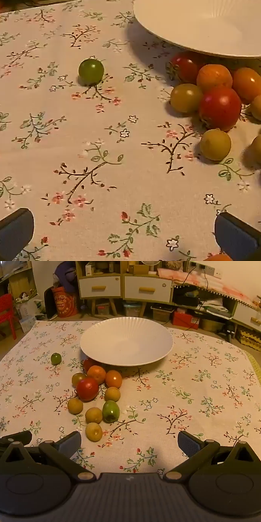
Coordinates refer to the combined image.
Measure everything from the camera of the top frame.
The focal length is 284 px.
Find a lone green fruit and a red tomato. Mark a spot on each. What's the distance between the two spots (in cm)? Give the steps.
Lone green fruit: pixel (91, 71), depth ≈ 29.3 cm
Red tomato: pixel (220, 108), depth ≈ 23.0 cm
Gap in the image plane ≈ 12.6 cm
Depth gap = 29.3 - 23.0 = 6.3 cm
Total distance = √(gap in the image plane² + depth gap²) = √(12.6² + 6.3²) = 14.1 cm
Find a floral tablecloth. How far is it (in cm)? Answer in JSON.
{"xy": [56, 135], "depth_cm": 26.7}
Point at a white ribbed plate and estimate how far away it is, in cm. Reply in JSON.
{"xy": [216, 17], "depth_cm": 35.1}
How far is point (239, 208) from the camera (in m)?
0.205
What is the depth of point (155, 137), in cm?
25.4
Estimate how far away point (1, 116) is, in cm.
29.3
